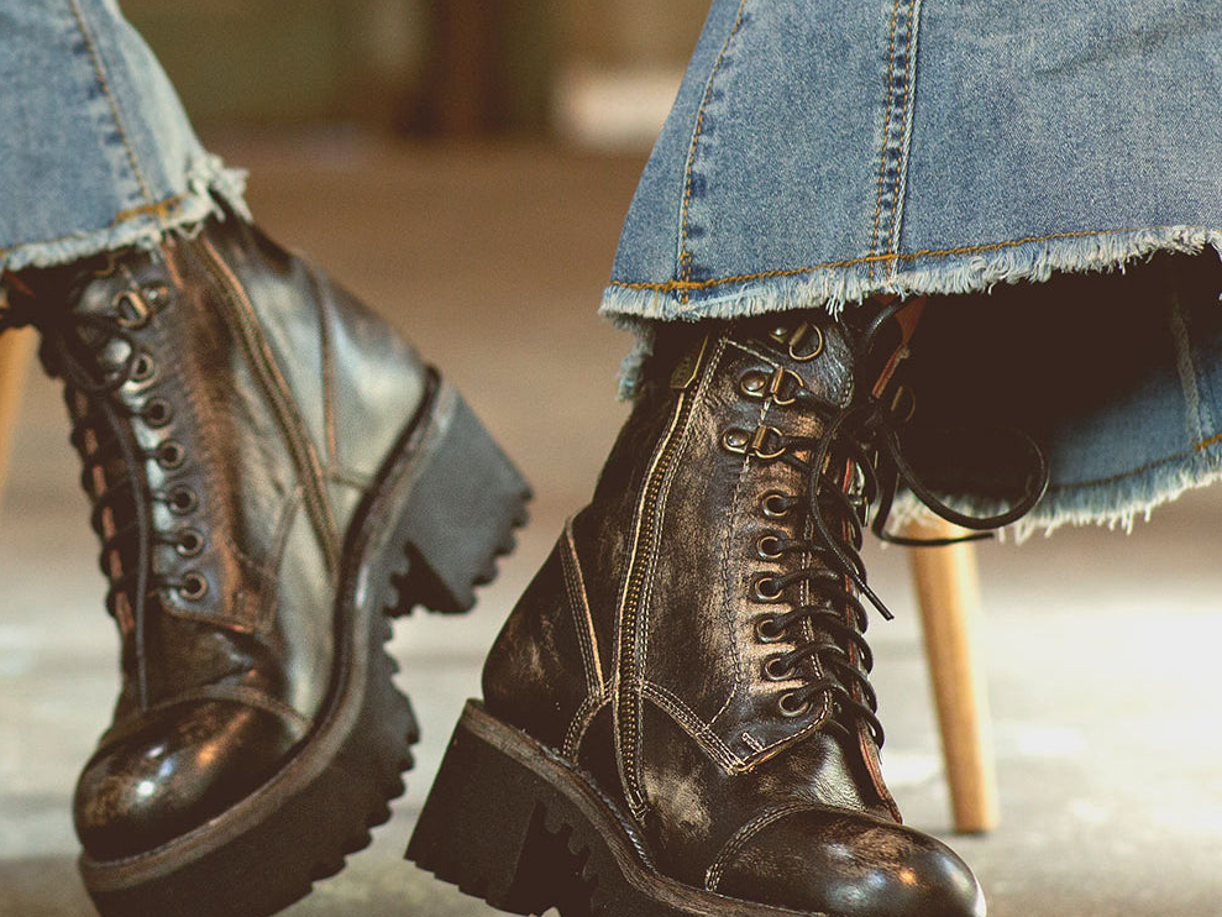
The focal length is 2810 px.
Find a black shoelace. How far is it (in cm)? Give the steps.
Location: (85, 430)
Opposite edges: (11, 286), (147, 701)
Apparent size = sqrt((147 - 11)^2 + (701 - 286)^2) = 437 px
True size: about 16.5 cm
Distance = focal length * true size / apparent size = 2810 * 16.5 / 437 = 106.1 cm
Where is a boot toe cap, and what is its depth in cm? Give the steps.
Location: (861, 878)
Opposite edges: (734, 848), (984, 907)
Apparent size = sqrt((984 - 734)^2 + (907 - 848)^2) = 257 px
True size: about 8.1 cm
Distance = focal length * true size / apparent size = 2810 * 8.1 / 257 = 88.6 cm
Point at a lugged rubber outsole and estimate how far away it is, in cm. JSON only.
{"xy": [363, 705], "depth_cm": 102.9}
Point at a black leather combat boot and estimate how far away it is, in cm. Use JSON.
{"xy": [252, 566], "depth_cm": 103.9}
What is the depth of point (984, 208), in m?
0.93
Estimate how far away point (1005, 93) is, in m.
0.93
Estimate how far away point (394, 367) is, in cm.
113.8
